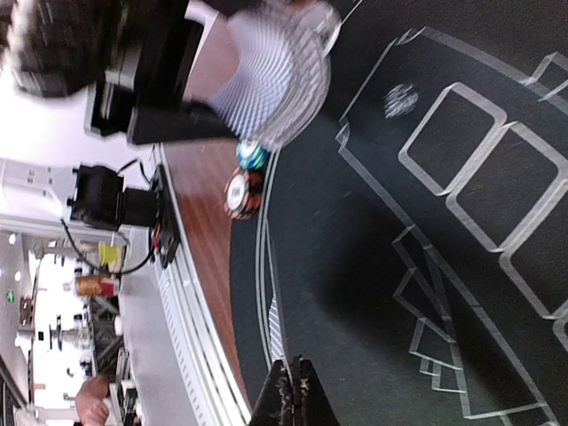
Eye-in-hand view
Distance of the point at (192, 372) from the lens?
About 31.0 cm.
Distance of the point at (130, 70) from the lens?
About 11.2 cm.
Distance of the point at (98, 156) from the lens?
About 54.8 cm.
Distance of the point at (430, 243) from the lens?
About 12.4 cm.
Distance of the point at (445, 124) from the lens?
About 12.3 cm.
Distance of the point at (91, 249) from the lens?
About 81.4 cm.
